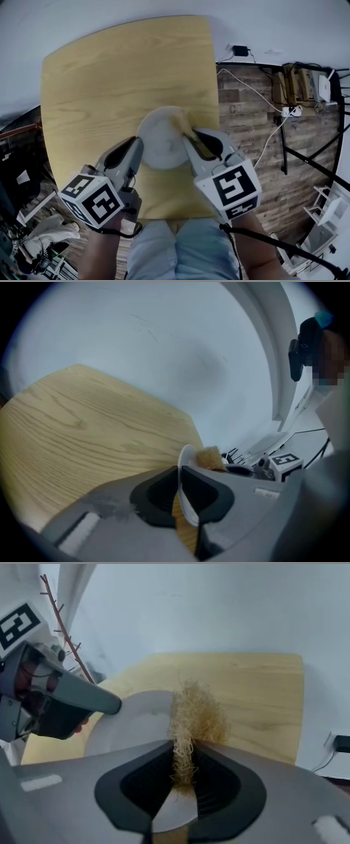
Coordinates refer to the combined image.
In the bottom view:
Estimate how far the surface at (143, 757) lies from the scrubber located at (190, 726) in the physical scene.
4.5 centimeters
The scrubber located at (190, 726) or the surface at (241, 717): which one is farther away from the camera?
The surface at (241, 717)
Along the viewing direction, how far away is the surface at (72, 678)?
12.6 centimeters
